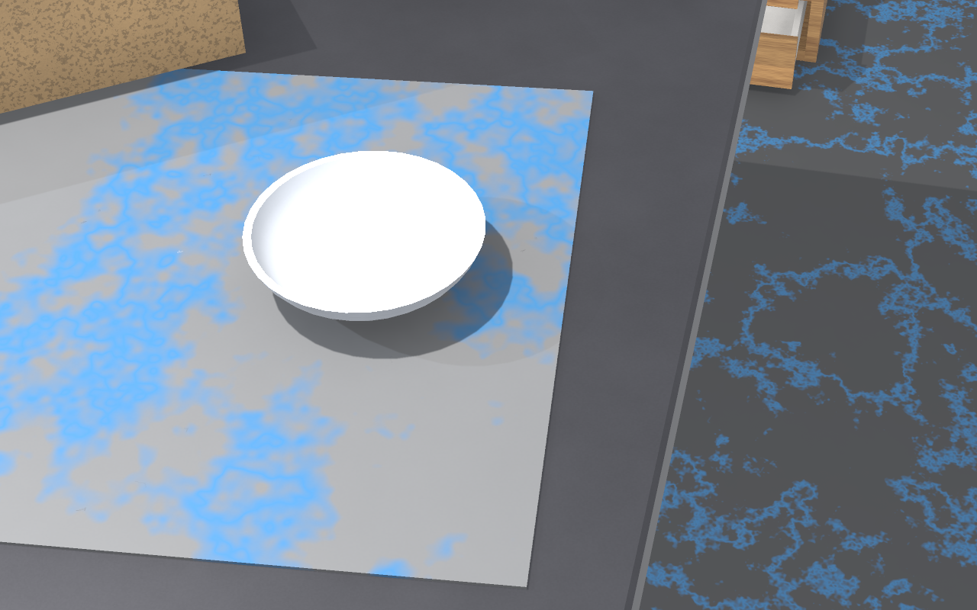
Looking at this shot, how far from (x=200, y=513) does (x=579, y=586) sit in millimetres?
122

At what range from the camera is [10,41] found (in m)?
0.67

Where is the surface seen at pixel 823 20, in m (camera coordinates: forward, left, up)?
(2.305, -0.451, 0.382)

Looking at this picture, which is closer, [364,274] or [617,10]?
[364,274]

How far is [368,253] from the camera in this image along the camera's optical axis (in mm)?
618

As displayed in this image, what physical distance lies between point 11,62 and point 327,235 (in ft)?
0.51

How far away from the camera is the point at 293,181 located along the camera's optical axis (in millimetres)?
625

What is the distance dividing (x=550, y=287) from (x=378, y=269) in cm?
6.2

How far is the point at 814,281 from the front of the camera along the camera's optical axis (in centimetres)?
194.3

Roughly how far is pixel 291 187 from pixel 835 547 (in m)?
1.16

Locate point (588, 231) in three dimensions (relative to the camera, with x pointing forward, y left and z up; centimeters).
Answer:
(63.1, -3.7, 2.7)

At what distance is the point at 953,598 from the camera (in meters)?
1.63

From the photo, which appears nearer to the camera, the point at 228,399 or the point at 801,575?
the point at 228,399

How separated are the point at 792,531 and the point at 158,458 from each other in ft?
3.99

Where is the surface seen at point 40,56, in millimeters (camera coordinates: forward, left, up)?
(680, 178, 99)

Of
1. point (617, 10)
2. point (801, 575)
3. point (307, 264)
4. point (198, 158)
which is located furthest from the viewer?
point (801, 575)

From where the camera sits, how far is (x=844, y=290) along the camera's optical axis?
1932 millimetres

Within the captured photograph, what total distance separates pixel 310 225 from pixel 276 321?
0.04 m

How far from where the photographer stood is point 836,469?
5.724 feet

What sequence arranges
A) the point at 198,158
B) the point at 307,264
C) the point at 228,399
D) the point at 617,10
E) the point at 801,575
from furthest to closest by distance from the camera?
the point at 801,575 → the point at 617,10 → the point at 198,158 → the point at 307,264 → the point at 228,399

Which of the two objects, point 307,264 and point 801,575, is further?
point 801,575

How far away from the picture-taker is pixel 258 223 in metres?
0.61

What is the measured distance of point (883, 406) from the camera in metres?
1.80
